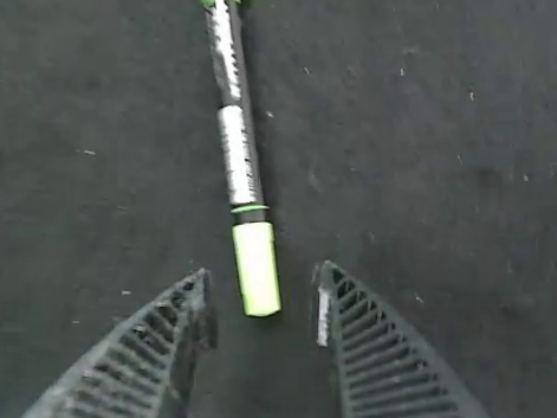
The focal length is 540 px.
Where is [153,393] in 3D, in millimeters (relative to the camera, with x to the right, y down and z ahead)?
(-22, 32, 92)

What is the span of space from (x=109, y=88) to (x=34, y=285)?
6.2 centimetres

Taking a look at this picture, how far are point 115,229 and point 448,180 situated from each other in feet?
0.336

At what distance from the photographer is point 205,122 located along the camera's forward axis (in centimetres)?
16.2

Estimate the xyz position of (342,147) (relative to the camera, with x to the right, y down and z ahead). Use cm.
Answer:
(2.0, -1.9, 16.6)

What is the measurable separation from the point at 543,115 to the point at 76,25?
14.9cm

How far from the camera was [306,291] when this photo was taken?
15.8 cm

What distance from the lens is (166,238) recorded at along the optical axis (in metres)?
0.156

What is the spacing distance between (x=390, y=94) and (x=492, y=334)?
0.080m

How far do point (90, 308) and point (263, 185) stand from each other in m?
0.061

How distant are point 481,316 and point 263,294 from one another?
6.8 cm

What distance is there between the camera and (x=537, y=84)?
6.98 inches

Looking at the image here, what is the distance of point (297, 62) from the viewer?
169 mm

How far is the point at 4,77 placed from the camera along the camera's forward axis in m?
0.157

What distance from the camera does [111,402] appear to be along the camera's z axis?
0.292ft

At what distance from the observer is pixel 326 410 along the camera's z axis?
15.4 centimetres

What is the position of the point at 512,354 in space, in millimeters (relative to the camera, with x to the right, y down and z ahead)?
(70, 44, 163)

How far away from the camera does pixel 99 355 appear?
0.097m
